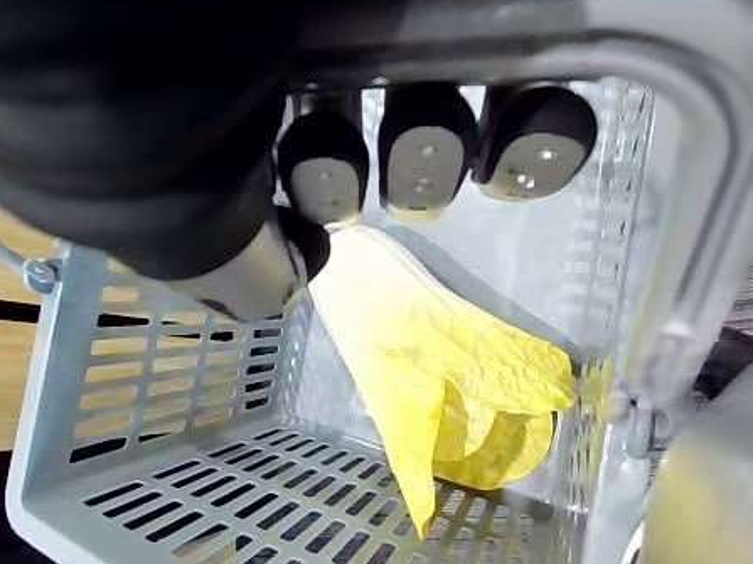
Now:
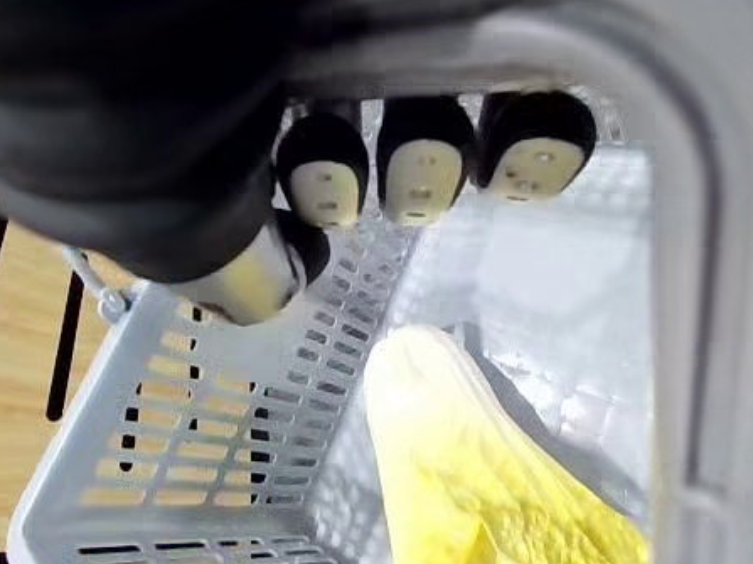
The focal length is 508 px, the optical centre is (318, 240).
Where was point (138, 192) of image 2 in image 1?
on the gripper
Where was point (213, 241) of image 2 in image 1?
on the gripper
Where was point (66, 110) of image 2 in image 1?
on the gripper
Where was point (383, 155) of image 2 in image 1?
on the gripper
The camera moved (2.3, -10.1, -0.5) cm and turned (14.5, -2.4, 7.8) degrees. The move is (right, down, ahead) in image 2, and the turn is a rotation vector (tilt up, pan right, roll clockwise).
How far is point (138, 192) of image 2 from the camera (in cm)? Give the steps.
Match in image 1: it moves with the camera, so can't triangulate
Estimated depth ≈ 6.2 cm
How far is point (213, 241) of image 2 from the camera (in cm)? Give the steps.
Match in image 1: it moves with the camera, so can't triangulate
Estimated depth ≈ 7.4 cm
